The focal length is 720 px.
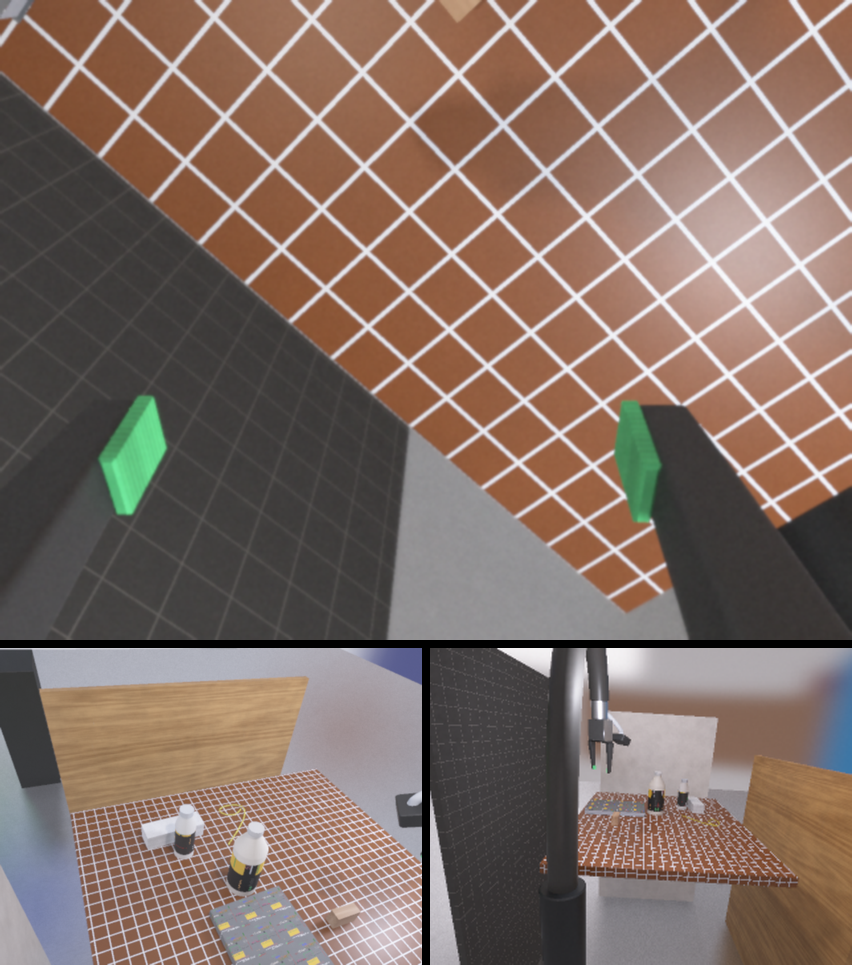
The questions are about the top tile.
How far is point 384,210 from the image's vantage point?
29.4cm

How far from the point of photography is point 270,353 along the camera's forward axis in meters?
0.69

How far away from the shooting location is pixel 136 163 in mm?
289

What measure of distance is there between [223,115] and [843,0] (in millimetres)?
227

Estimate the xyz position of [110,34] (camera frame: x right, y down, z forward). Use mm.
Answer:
(-117, -105, 266)

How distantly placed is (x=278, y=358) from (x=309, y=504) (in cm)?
16.1

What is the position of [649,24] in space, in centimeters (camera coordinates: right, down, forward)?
(7.9, -10.5, 25.7)

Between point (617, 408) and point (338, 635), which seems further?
point (338, 635)

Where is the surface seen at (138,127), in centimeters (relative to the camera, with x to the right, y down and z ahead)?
(-11.2, -7.5, 28.2)

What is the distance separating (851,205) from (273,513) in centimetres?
43.6

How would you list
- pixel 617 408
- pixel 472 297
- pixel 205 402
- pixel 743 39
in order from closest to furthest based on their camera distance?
pixel 743 39, pixel 472 297, pixel 617 408, pixel 205 402

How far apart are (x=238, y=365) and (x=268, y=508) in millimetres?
143

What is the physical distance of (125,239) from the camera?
0.63 meters

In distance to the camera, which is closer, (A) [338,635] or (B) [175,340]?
(A) [338,635]

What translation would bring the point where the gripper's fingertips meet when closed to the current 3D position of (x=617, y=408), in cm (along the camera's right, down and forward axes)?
(9.4, 2.5, 22.5)

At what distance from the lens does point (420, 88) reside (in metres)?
0.27

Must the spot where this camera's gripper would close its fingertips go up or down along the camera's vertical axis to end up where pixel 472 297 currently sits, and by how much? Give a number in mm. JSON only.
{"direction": "up", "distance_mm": 25}

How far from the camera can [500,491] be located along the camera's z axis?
35.8cm

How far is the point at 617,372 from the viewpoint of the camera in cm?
32.4

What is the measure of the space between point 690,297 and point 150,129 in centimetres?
22.9

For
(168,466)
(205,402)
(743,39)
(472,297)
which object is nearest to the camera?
(743,39)

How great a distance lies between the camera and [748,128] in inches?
10.73

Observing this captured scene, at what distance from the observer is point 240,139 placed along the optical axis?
0.28 m

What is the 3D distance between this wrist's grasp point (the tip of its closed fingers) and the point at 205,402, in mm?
499

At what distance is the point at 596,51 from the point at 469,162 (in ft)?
0.20

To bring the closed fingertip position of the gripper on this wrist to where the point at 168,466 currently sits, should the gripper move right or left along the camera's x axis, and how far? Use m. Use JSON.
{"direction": "left", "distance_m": 0.173}

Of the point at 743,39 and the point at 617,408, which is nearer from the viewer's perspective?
the point at 743,39
